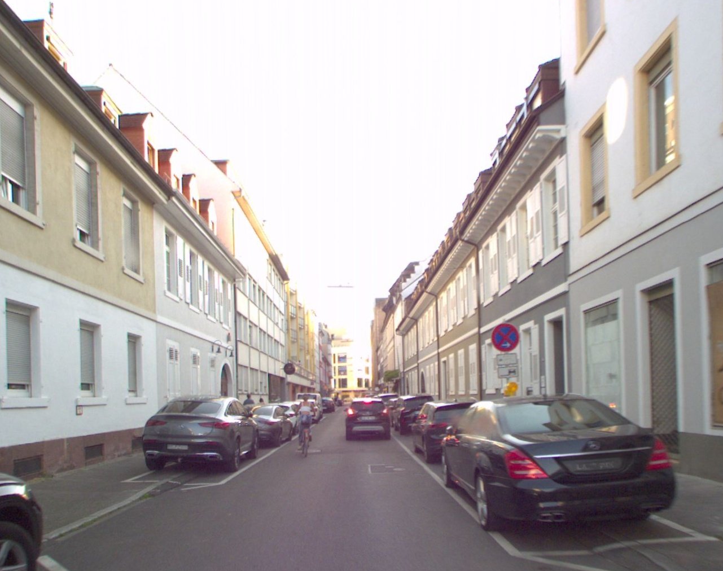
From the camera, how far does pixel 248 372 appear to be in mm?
31512

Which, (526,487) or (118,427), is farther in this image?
(118,427)

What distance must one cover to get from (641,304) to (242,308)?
2350cm

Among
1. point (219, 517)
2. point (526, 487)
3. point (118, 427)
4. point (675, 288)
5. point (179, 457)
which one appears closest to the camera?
point (526, 487)

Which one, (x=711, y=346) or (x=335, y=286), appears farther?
(x=335, y=286)

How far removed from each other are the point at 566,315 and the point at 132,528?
1159 cm

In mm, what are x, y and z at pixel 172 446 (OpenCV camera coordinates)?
(-3977, 3271, 10889)

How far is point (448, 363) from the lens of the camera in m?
31.3

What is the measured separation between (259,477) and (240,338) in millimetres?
20014

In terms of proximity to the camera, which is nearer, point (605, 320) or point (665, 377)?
point (665, 377)

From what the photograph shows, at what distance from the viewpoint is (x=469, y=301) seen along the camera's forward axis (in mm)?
25644

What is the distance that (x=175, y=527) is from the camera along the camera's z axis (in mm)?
6384

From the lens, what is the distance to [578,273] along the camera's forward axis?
13526 mm

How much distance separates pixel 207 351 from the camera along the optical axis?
2304 centimetres

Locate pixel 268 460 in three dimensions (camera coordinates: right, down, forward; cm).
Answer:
(-256, 464, 1419)

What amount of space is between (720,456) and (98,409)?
12.6 meters

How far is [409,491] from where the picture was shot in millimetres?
8625

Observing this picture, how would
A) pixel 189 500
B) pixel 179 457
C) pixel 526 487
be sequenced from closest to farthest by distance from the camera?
pixel 526 487
pixel 189 500
pixel 179 457

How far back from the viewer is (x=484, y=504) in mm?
5970

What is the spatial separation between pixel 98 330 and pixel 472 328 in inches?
642

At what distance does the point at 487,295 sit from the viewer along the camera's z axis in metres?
22.5

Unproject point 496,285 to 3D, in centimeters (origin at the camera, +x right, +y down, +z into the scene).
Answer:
(488, 9, 2060)

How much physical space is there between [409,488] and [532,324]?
901cm
